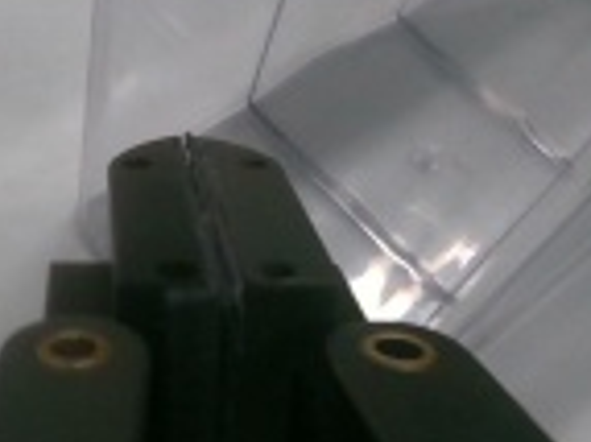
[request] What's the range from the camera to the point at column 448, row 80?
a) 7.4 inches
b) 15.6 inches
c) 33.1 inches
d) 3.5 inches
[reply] a
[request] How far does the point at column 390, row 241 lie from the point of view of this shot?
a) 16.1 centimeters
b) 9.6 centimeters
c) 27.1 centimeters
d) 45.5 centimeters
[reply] a
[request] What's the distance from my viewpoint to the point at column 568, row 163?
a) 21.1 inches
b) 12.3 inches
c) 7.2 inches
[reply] c
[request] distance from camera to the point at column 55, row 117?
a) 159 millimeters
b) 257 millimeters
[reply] a
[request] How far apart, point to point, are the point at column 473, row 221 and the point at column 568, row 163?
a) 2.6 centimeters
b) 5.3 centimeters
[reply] a
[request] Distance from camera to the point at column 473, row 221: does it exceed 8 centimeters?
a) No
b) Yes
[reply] b
